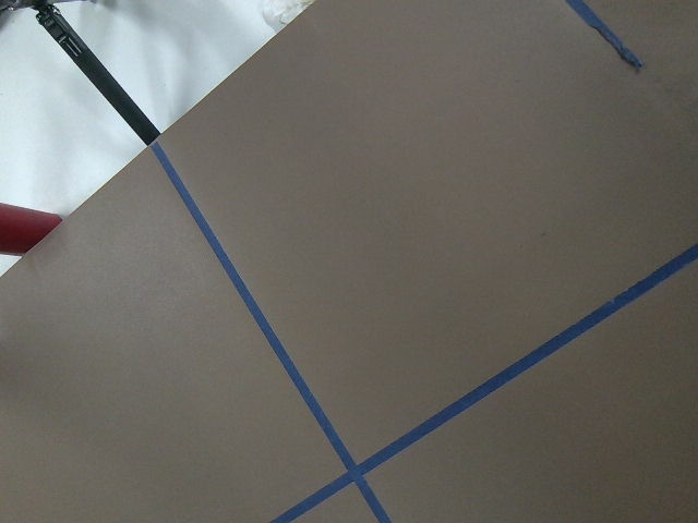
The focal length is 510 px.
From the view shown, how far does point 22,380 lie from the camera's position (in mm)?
570

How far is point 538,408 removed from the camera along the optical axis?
1.397 feet

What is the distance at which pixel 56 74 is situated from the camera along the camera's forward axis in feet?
2.313

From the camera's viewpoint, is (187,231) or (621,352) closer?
(621,352)

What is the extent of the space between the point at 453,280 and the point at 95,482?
0.429 m

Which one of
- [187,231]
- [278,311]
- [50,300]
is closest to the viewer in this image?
[278,311]

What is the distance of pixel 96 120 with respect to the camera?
2.230 feet

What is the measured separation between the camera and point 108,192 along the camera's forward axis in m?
0.557

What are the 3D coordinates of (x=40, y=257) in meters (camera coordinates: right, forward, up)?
(-0.351, 0.576, 0.008)

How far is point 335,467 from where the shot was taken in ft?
1.535

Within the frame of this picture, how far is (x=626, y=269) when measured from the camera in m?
0.415

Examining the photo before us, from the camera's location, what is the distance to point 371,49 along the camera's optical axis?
48.8 cm

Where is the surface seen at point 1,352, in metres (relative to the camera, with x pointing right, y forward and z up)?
(-0.400, 0.581, -0.101)

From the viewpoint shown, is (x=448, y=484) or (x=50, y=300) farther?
(x=50, y=300)

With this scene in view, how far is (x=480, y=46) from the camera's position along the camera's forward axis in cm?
46.0

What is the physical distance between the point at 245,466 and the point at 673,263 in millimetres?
420

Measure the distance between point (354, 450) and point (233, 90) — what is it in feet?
1.235

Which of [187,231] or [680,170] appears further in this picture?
[187,231]

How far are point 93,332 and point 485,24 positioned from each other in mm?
505

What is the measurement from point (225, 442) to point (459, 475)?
226 mm

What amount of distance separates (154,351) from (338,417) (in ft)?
0.681

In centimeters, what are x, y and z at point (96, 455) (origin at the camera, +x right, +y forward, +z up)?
(-26.8, 53.7, -20.4)

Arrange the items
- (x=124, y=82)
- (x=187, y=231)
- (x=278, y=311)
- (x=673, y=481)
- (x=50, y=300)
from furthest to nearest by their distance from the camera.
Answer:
(x=124, y=82) → (x=50, y=300) → (x=187, y=231) → (x=278, y=311) → (x=673, y=481)
